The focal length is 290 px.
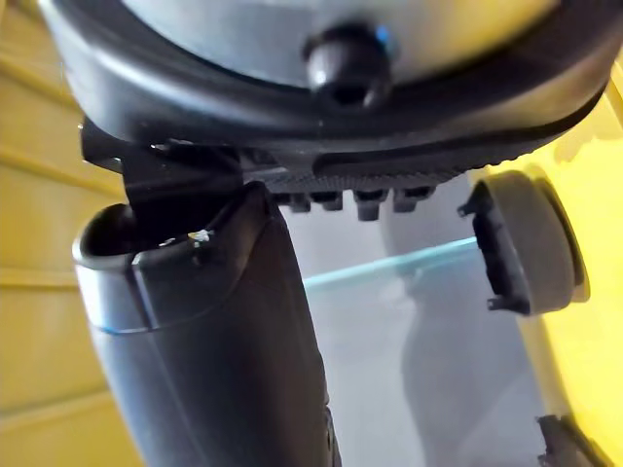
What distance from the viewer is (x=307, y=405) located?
0.275 feet

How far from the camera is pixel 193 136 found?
0.064 metres

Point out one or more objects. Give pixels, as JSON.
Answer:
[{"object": "grey disc", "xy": [531, 244]}]

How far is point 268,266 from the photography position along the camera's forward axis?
0.250 feet

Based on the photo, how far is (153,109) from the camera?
5.8 centimetres

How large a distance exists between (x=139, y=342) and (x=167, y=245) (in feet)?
0.080

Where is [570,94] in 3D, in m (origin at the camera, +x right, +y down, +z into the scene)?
(0.052, -0.029, 0.060)

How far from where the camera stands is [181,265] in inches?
2.37

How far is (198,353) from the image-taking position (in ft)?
0.209

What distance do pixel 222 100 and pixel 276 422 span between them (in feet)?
0.244

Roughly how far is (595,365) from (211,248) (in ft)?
0.797

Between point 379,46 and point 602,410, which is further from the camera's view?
point 602,410

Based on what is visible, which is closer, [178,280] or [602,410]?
[178,280]

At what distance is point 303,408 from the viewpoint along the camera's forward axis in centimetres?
8.2

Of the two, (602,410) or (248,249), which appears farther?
(602,410)

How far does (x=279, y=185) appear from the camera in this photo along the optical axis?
0.087 metres

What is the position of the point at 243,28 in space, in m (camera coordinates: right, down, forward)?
(-0.012, -0.034, 0.048)

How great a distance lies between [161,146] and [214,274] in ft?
0.113
